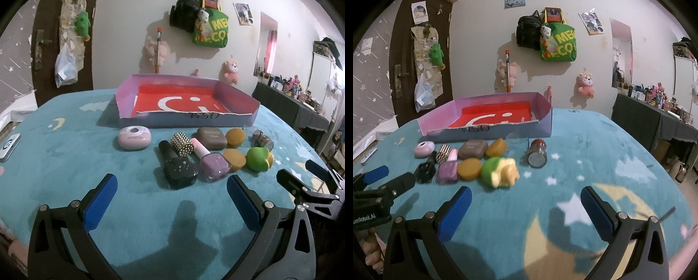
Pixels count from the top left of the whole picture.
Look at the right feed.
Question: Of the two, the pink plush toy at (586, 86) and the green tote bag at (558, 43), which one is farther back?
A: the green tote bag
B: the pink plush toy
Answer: B

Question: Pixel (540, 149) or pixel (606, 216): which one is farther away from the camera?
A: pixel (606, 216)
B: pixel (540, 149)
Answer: B

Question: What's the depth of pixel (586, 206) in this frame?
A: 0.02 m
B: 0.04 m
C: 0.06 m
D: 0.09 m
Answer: D

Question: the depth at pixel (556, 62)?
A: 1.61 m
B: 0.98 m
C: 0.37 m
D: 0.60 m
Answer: B

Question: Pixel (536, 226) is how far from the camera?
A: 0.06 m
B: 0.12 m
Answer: B

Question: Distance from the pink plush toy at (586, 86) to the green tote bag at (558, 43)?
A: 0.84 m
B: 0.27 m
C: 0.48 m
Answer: C

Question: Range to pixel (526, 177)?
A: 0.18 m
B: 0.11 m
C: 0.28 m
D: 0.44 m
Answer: A

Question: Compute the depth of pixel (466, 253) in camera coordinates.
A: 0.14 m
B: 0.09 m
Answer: B

